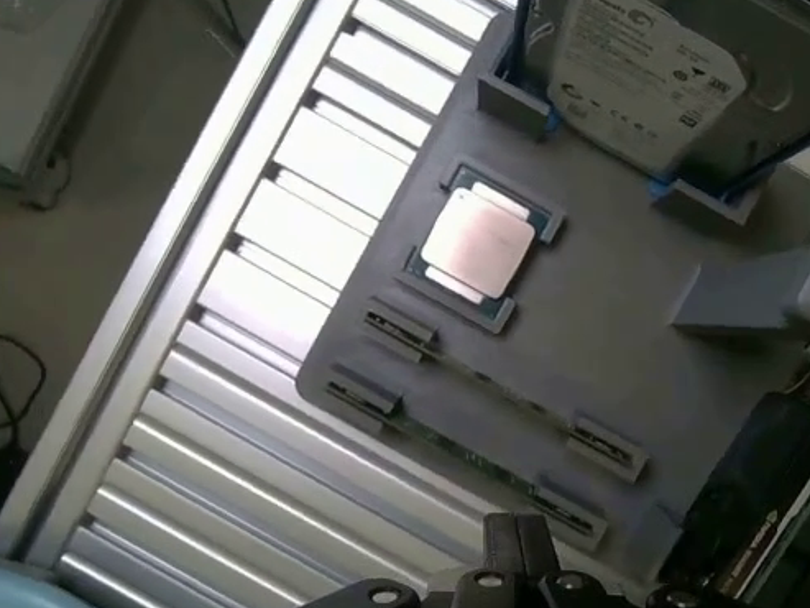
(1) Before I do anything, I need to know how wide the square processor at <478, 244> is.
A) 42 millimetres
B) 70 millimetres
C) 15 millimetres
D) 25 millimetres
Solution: A
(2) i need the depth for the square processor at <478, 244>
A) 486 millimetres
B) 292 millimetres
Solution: B
